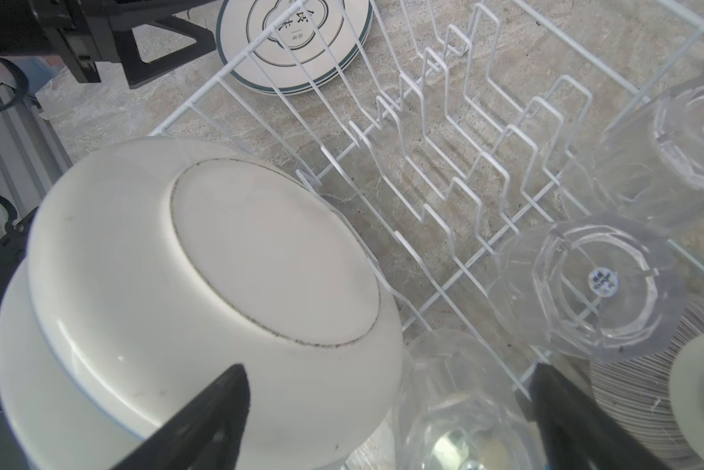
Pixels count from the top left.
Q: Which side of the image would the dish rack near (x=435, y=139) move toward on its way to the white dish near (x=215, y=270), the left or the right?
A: left
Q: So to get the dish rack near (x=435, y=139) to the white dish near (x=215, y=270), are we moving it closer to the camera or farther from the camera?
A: closer
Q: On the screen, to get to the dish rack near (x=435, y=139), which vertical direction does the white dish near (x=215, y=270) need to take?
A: up
